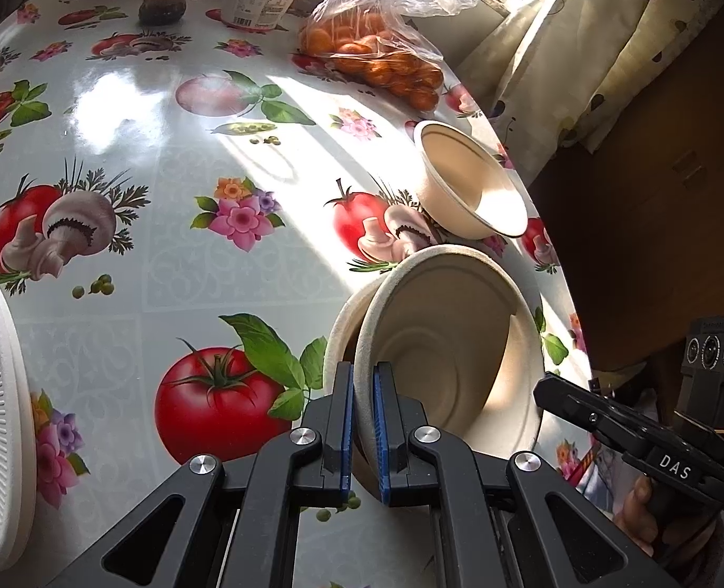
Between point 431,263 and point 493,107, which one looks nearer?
point 431,263

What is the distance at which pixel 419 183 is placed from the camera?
0.828ft

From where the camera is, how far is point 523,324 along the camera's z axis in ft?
0.568

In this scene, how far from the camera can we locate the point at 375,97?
34.4cm

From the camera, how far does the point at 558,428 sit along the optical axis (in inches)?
9.84

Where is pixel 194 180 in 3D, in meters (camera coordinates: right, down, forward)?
(-0.110, -0.074, 0.183)

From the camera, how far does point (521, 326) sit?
174 millimetres

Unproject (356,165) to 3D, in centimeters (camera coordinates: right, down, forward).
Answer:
(-0.5, -11.1, 26.4)

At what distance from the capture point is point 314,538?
0.129 meters

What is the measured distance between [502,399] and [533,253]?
0.245 m

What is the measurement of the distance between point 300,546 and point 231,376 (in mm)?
96

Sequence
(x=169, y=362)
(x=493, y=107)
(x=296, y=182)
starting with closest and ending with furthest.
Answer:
(x=169, y=362) < (x=296, y=182) < (x=493, y=107)

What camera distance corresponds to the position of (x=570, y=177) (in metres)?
0.816

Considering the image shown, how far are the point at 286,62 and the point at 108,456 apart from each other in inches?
15.58

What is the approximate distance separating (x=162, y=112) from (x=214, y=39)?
0.172 metres

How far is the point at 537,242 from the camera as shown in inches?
14.20

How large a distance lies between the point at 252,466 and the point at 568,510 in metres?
0.076

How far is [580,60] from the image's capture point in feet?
1.212

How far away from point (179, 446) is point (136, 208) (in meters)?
0.137

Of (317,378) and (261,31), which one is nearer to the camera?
(317,378)

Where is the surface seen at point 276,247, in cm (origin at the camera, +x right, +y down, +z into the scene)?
(-5.3, -2.8, 19.3)

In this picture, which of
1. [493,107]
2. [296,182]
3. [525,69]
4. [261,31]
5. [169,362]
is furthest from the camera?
[493,107]
